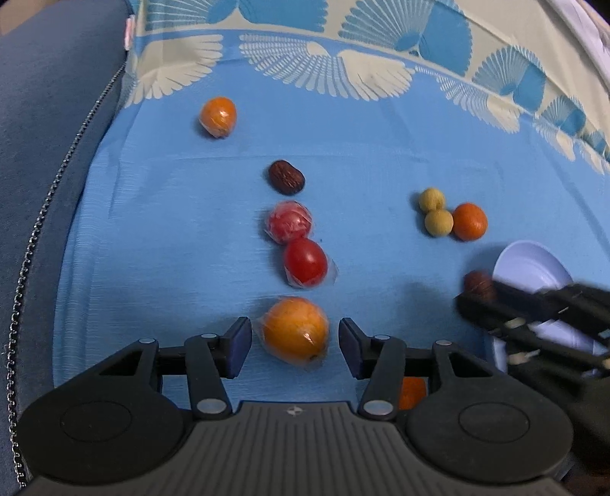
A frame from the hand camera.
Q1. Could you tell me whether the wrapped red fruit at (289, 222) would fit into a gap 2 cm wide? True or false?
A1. False

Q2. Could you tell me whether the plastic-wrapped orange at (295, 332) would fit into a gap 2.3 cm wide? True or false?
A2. False

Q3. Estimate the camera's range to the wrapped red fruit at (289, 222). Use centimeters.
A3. 19.6 cm

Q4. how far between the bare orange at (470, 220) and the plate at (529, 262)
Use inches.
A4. 3.8 in

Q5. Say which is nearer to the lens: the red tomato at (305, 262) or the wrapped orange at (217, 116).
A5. The red tomato

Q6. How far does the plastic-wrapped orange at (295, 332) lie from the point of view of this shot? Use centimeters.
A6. 15.1 cm

